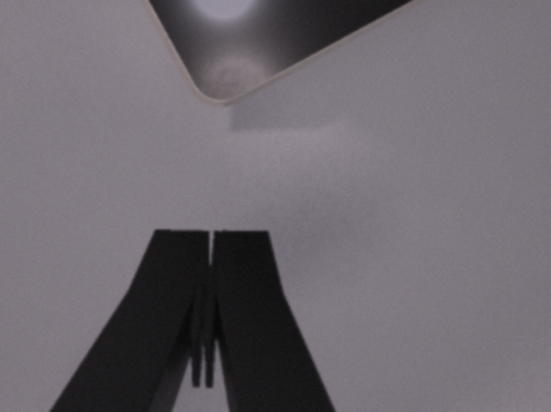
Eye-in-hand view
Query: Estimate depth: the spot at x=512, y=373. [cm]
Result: 20 cm.
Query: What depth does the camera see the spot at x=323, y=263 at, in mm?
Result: 180 mm.
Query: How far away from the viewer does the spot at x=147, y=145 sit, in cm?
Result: 16 cm.
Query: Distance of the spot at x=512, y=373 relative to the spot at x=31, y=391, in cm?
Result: 15 cm.
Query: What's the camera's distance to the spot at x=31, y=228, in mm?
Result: 165 mm.
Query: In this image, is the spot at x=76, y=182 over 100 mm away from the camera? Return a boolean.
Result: True
